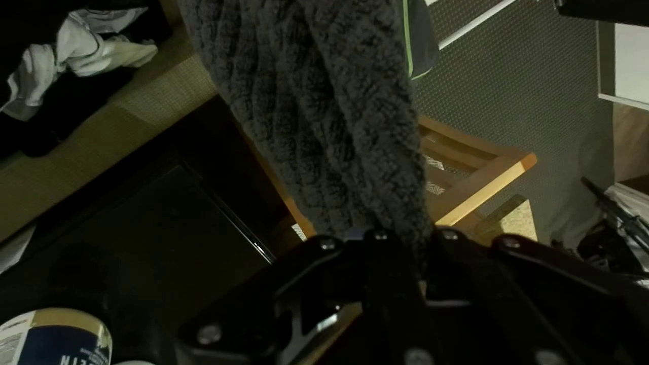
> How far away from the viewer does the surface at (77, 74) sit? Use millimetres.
699 mm.
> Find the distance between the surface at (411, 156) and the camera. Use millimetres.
131 mm.
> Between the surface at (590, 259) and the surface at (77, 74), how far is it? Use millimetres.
3755 mm.
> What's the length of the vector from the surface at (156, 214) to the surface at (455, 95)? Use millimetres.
1654 mm.
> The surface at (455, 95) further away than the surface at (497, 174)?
Yes.
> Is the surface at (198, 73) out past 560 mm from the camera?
Yes.
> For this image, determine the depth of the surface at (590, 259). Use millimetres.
3162 mm.
